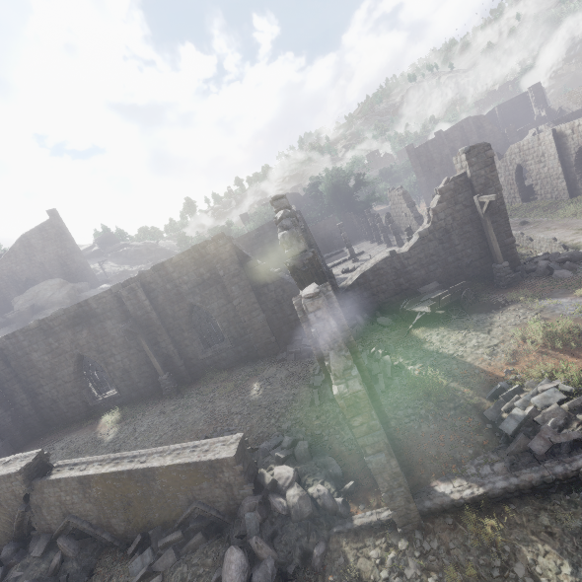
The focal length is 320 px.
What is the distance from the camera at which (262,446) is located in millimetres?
10515

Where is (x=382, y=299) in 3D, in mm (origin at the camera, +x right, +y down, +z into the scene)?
(5170, 462, 17678)

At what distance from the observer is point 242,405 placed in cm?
1385

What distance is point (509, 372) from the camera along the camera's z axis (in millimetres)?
9782

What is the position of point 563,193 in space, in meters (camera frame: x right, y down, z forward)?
(22.85, -8.14, 25.63)

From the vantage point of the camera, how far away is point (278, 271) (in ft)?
58.4

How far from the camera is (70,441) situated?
17.1m

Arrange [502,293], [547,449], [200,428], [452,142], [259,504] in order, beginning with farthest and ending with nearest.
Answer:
[452,142]
[502,293]
[200,428]
[259,504]
[547,449]

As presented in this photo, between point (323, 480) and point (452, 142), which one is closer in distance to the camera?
point (323, 480)

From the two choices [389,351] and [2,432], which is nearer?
[389,351]

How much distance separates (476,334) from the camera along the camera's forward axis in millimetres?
12210

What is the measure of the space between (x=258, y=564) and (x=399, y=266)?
14.1 meters

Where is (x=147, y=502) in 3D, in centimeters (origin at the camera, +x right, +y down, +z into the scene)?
(-403, 596, 913)

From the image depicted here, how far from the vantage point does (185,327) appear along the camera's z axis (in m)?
18.5

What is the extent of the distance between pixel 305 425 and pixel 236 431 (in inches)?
115

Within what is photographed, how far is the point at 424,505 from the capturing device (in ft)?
24.5

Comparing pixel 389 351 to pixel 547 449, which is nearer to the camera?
pixel 547 449

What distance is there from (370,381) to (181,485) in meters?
5.98

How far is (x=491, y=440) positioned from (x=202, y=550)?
27.3 feet

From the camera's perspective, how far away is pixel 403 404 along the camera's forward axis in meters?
10.3

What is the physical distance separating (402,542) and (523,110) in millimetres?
69853

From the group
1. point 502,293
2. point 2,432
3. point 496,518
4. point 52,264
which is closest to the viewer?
point 496,518

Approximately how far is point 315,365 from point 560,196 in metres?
27.0
